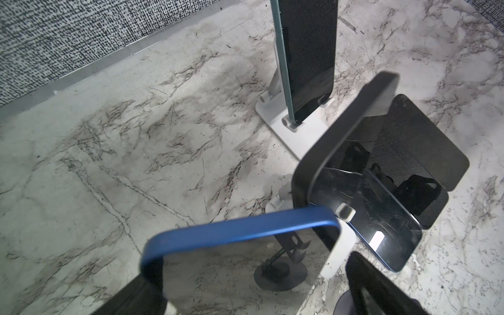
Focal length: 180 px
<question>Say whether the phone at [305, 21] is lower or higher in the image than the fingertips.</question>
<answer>higher</answer>
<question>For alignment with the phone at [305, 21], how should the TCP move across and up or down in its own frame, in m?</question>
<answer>0.040 to the right, then 0.119 up</answer>
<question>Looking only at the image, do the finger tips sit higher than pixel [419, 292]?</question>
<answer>yes</answer>
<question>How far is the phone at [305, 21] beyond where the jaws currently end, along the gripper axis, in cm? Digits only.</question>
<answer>11.4</answer>
